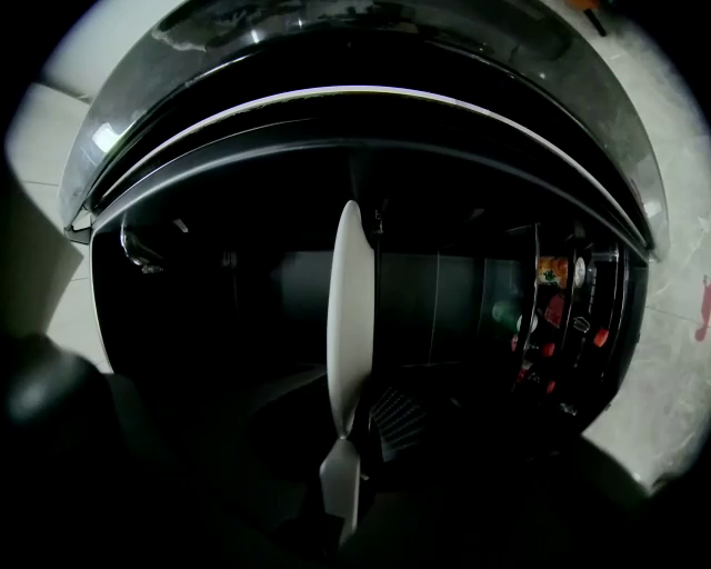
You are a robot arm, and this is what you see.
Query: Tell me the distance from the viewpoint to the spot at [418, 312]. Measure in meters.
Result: approximately 0.365 m
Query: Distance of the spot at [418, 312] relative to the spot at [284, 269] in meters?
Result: approximately 0.310 m
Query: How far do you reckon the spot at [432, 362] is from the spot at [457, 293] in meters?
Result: approximately 0.182 m
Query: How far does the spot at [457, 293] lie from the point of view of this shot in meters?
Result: approximately 0.364 m
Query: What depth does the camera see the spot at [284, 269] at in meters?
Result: approximately 0.349 m
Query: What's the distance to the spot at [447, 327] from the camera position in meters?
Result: approximately 0.372 m
